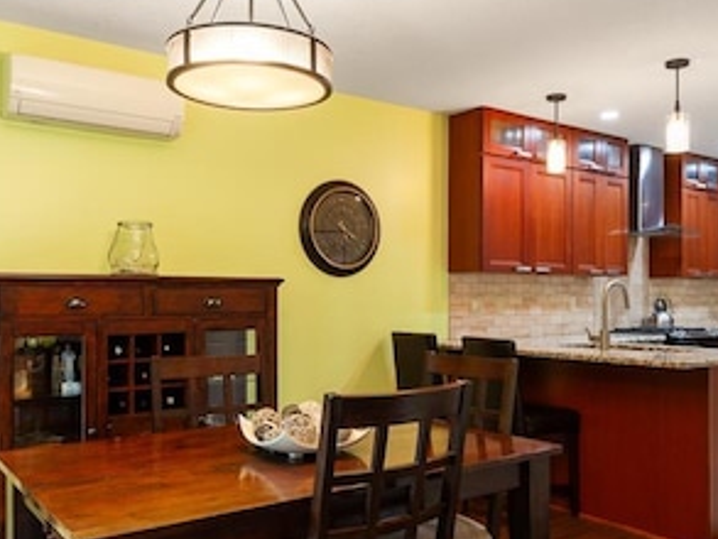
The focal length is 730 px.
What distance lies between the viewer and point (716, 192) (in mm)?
6607

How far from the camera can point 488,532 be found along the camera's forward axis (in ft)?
7.80

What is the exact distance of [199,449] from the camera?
7.29 ft

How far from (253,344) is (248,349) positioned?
0.04 metres

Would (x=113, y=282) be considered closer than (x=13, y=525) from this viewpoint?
No

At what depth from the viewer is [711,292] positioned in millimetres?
7095

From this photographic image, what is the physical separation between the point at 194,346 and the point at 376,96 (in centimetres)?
209

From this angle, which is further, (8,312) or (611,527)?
(611,527)

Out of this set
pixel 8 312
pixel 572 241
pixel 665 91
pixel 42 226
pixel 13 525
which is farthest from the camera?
pixel 572 241

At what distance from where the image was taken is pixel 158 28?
11.4 feet

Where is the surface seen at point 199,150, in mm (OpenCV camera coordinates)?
(-852, -633, 3955)

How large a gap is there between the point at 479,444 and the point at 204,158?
7.88 feet

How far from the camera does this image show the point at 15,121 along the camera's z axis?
342 centimetres

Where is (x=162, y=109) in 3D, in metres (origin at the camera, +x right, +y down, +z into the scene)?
(-0.97, -0.79, 3.66)

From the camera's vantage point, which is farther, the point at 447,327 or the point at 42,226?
the point at 447,327

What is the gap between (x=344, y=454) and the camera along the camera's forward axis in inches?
81.0

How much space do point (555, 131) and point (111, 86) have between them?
307 cm

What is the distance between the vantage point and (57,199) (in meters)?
3.51

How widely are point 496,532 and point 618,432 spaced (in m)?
1.78

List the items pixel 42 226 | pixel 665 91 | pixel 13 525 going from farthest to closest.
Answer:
1. pixel 665 91
2. pixel 42 226
3. pixel 13 525

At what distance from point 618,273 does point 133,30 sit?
4.06m

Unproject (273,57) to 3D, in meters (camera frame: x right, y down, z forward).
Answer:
(-0.22, -0.54, 1.89)

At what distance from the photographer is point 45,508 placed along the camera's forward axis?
1629mm
